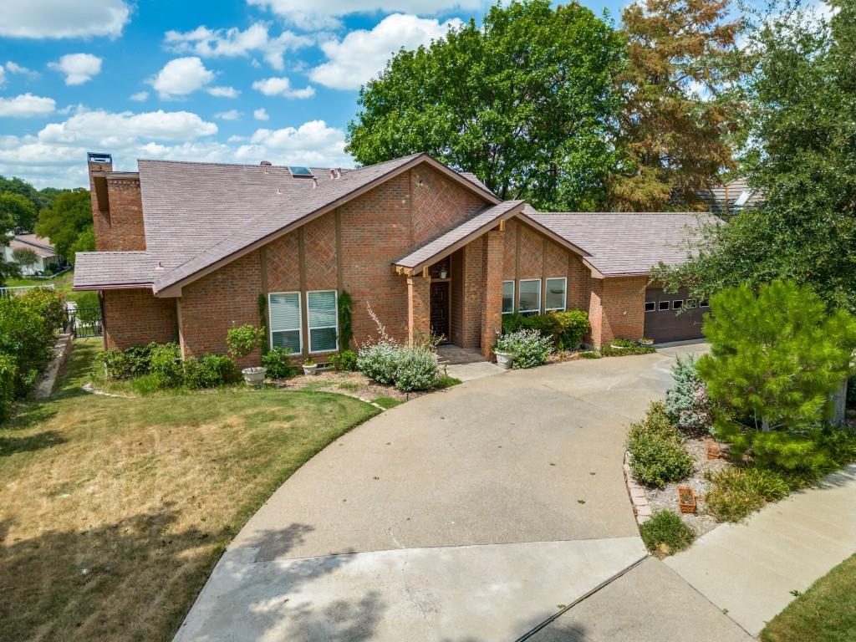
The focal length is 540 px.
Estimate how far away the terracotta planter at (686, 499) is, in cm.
811.7
